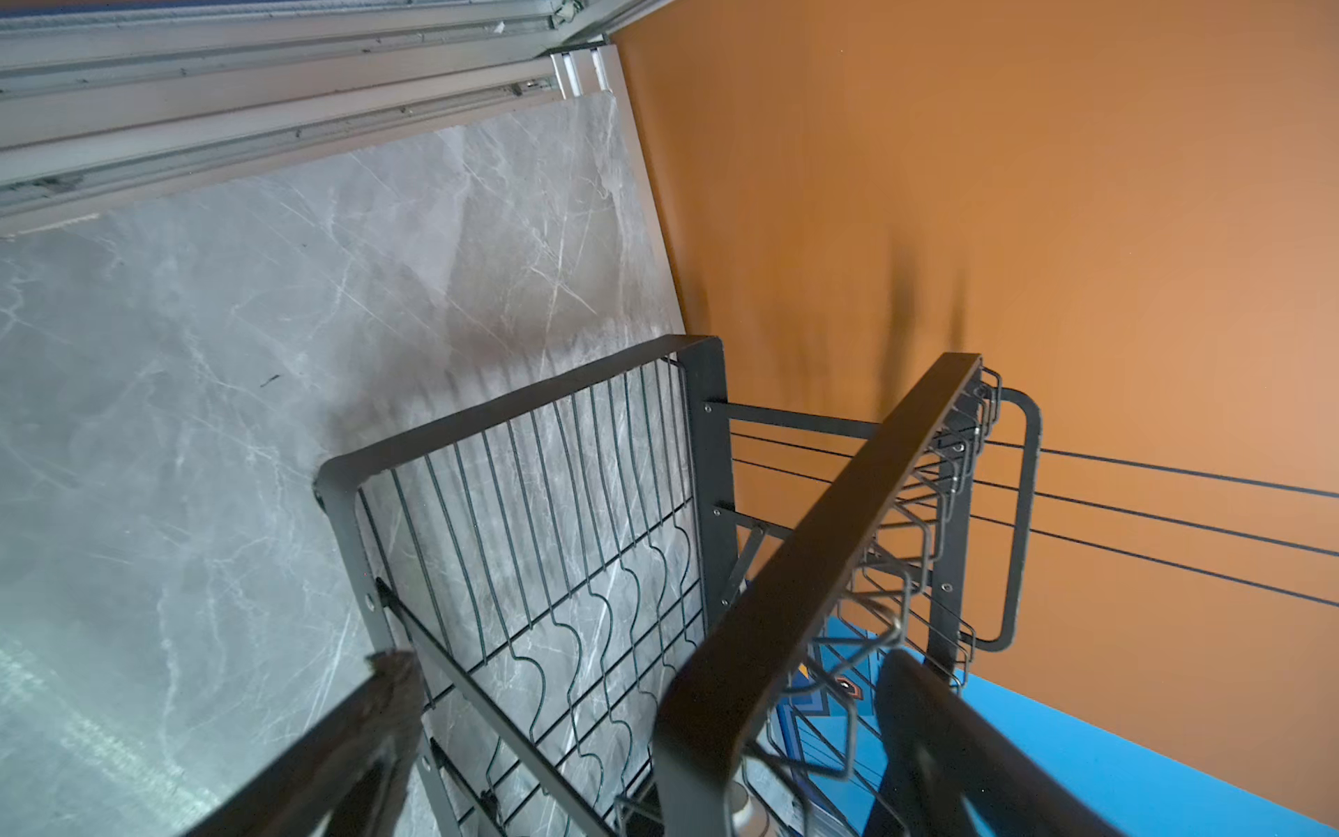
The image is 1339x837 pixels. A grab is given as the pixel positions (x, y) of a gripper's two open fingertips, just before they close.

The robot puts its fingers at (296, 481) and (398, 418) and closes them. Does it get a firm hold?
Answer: No

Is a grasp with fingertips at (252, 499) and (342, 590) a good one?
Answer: No

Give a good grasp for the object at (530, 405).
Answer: [[507, 367], [535, 416]]

